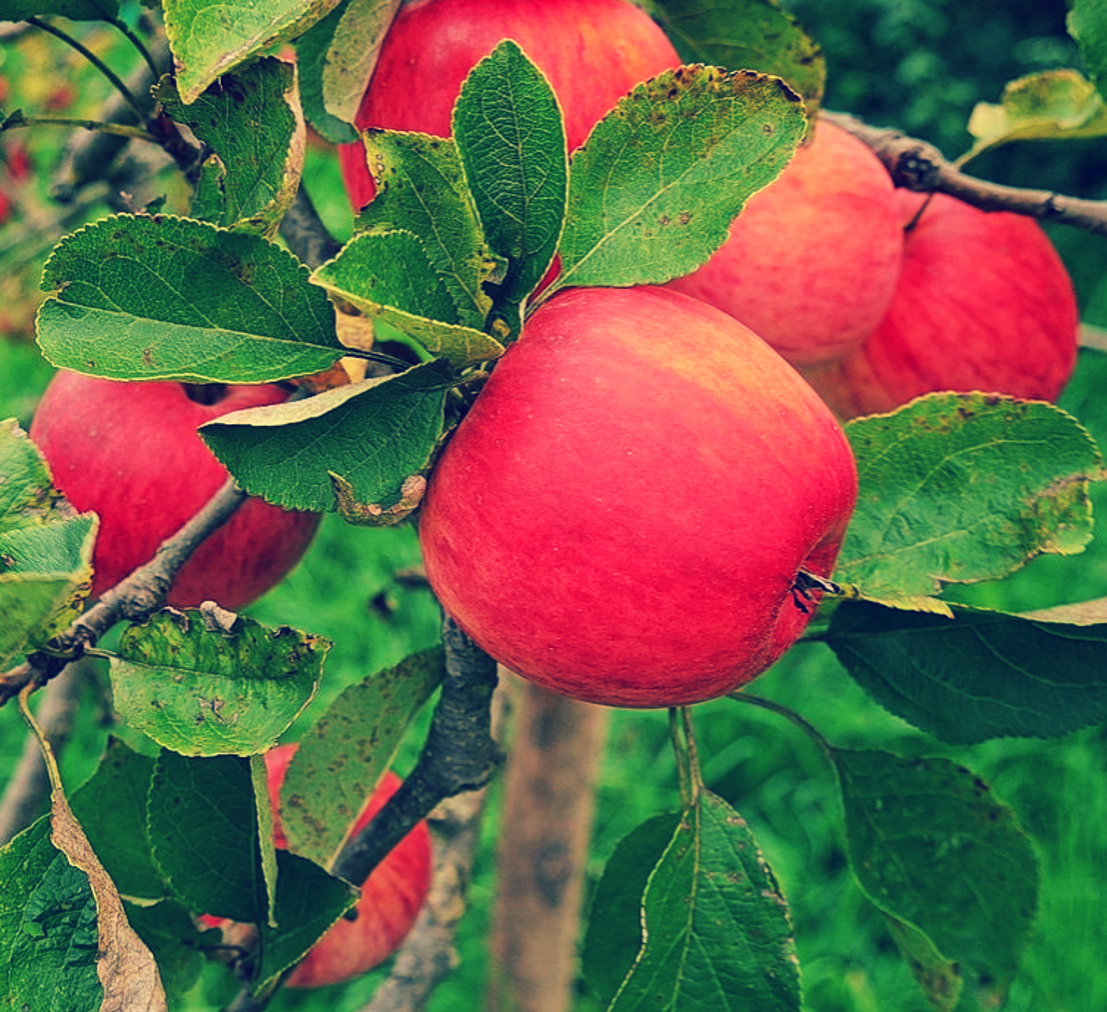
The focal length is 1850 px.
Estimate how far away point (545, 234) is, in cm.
33.8
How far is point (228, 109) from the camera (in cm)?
34.0
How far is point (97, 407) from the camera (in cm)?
40.3
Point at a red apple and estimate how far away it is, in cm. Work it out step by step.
Pixel: (638, 503)
Opposite edges: (482, 644), (785, 361)
Size in pixels = sqrt((785 - 482)**2 + (644 - 361)**2) = 415 px
Real size ~ 7.4 cm
Distance = focal length * real size / size in pixels = 1850 * 7.4 / 415 = 33.0 cm
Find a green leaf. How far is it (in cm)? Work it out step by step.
Pixel: (183, 304)
Opposite edges: (44, 286), (333, 321)
Size in pixels = sqrt((333 - 44)**2 + (321 - 286)**2) = 291 px
Real size ~ 5.1 cm
Distance = focal length * real size / size in pixels = 1850 * 5.1 / 291 = 32.4 cm
